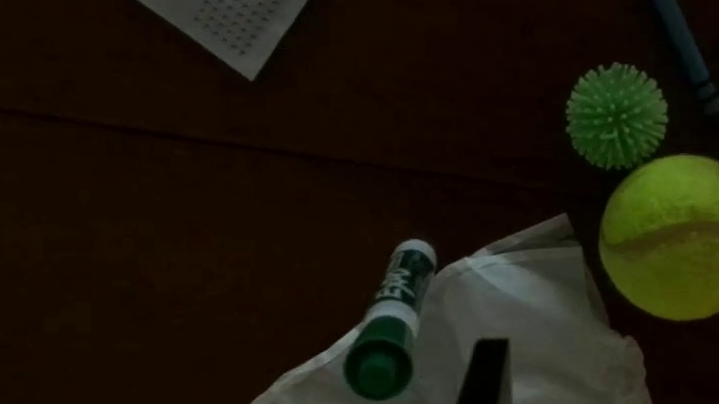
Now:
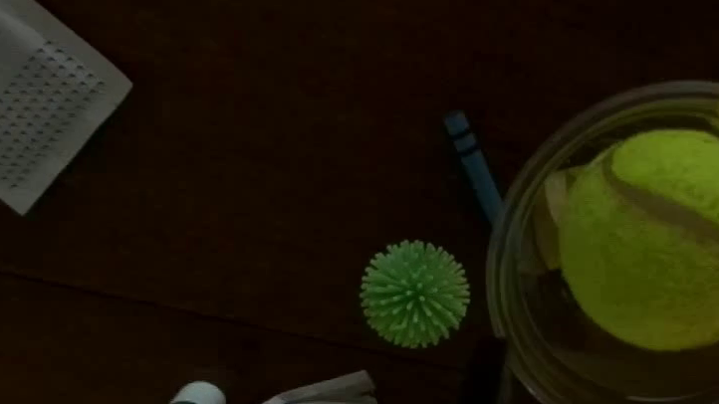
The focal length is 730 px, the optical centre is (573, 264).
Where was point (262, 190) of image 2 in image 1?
[463, 37]
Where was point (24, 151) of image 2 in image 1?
[251, 16]
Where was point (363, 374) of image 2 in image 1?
[563, 217]
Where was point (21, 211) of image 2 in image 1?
[250, 76]
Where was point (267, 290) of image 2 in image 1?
[471, 139]
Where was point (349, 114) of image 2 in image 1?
out of view
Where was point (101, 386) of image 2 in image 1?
[324, 250]
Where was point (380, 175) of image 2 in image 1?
[571, 11]
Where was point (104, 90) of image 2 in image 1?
out of view
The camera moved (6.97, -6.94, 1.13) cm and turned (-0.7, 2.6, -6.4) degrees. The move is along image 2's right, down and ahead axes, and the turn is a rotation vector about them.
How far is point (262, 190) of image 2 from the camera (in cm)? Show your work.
Same point in image 1: (463, 37)
Lens distortion: small
Corrected for the turn = (463, 37) rotated by (0.7, -2.6, 6.4) degrees = (455, 13)
Disparity in x = 455 - 262 = 193 px
Pixels from centre = 455 - 573 = -118 px
Depth = (focal length · move right - pixels from centre · move ahead) / disparity = (730 · 6.97 - (-118) · 1.13) / 193 = (5088.1 - (-133.34)) / 193 = 5221.44 / 193 = 27.1 cm
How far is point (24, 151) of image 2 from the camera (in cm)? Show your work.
Same point in image 1: (251, 16)
Lens distortion: small
Corrected for the turn = (251, 16) rotated by (0.7, -2.6, 6.4) degrees = (240, -36)
Disparity in x = 240 - 24 = 216 px
Pixels from centre = 240 - 573 = -333 px
Depth = (focal length · move right - pixels from centre · move ahead) / disparity = (730 · 6.97 - (-333) · 1.13) / 216 = (5088.1 - (-376.29)) / 216 = 5464.39 / 216 = 25.3 cm
